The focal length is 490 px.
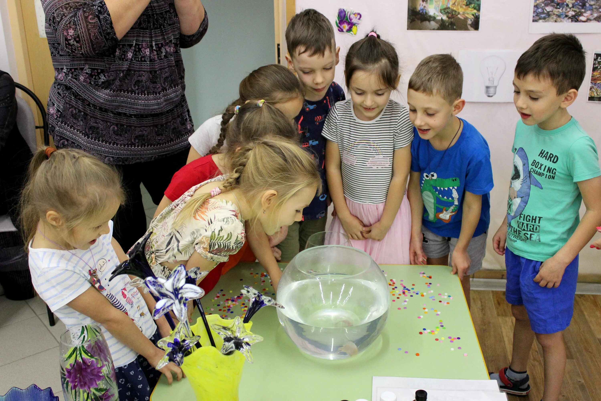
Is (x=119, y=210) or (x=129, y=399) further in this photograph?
(x=119, y=210)

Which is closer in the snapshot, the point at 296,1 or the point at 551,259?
the point at 551,259

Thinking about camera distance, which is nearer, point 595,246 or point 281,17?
point 595,246

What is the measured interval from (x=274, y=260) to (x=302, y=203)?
0.74 ft

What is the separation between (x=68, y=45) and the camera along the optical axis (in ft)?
4.52

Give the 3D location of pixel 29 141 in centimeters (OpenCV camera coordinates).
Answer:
(-127, -28, 230)

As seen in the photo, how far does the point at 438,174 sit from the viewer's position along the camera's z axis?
5.07 ft

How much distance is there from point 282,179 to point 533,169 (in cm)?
77

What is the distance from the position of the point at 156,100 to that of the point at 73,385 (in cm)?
97

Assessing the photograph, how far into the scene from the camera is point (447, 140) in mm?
1515

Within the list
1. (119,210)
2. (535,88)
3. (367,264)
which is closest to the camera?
(367,264)

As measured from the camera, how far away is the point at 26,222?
1.04 m

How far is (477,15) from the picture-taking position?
2.22 m

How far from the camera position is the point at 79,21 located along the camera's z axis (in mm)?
1347

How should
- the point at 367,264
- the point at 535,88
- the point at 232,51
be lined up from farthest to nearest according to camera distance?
the point at 232,51 → the point at 535,88 → the point at 367,264

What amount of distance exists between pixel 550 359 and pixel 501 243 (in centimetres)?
39

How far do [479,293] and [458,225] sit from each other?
39.6 inches

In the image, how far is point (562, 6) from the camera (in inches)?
85.3

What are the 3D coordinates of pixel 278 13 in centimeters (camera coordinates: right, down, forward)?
(-10, -90, 235)

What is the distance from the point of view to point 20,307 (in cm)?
243

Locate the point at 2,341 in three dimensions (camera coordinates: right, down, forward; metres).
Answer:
(-1.32, 0.62, 2.16)

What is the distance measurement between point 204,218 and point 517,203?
0.94m

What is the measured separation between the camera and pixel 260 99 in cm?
148
